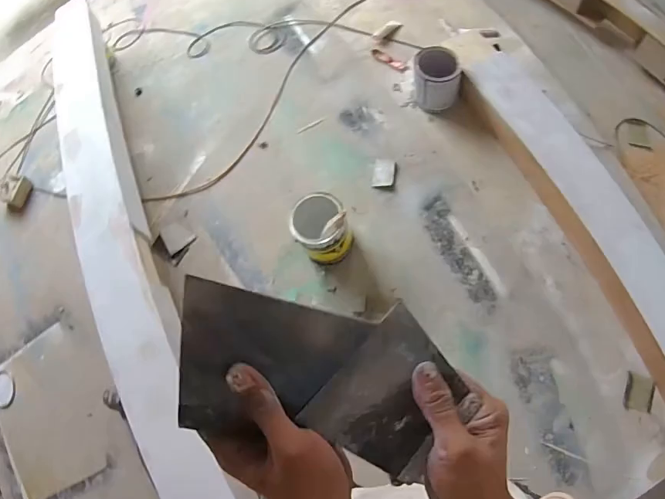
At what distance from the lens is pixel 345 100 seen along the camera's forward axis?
5.503ft

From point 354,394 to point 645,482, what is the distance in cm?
135.7

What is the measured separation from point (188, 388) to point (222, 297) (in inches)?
2.47

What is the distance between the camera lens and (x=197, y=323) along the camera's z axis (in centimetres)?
28.7

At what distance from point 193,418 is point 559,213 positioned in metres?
1.363

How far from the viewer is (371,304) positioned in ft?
4.685

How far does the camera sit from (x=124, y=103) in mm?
1839

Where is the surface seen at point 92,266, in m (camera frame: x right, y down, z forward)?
(-0.687, 0.029, 1.235)

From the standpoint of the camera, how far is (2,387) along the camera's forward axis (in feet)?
4.834

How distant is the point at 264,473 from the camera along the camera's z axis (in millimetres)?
286

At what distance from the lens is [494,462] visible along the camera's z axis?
0.298m

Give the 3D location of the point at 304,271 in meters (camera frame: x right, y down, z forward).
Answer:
(-0.088, 0.067, 1.496)

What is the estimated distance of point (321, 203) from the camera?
4.542 feet

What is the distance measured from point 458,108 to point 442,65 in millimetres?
201

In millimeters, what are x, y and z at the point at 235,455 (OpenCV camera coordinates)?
(-68, 136, 292)

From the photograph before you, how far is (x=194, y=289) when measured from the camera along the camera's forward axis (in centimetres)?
28.5
